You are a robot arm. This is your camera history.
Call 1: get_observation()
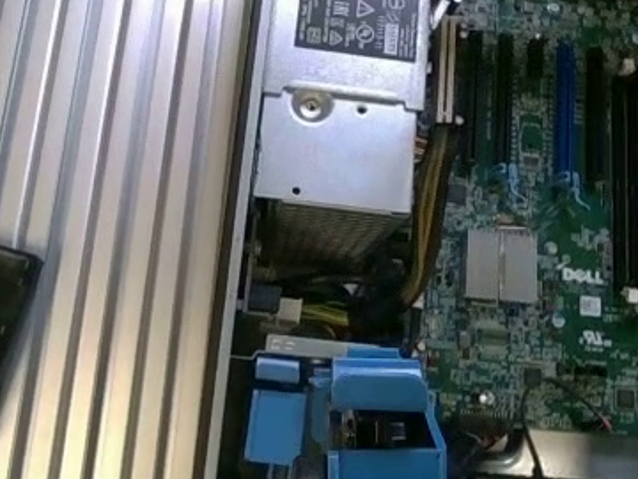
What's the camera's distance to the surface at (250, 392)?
About 0.265 meters from the camera.
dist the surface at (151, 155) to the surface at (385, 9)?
The distance is about 0.207 meters.
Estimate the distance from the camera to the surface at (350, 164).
Estimated at 0.274 meters.
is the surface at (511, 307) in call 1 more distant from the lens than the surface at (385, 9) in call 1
Yes.
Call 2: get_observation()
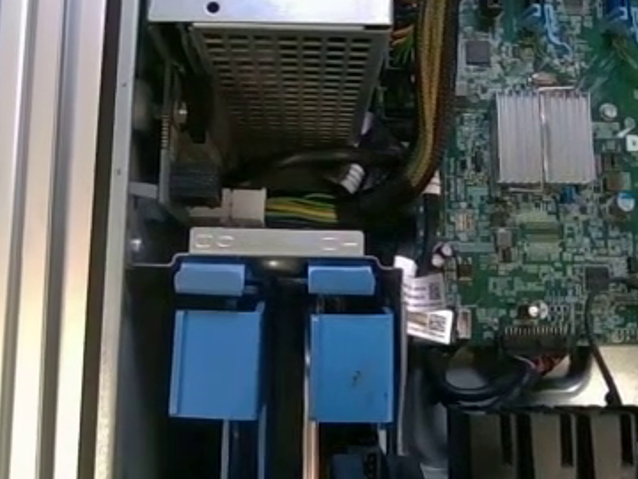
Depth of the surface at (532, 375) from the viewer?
The camera is 0.305 meters from the surface at (532, 375).
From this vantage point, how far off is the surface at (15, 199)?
Maybe 0.337 meters.
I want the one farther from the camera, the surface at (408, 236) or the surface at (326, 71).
The surface at (408, 236), by depth.
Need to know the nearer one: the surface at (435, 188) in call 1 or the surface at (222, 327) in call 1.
Should be the surface at (222, 327) in call 1.
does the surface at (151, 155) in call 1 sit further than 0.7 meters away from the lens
No.
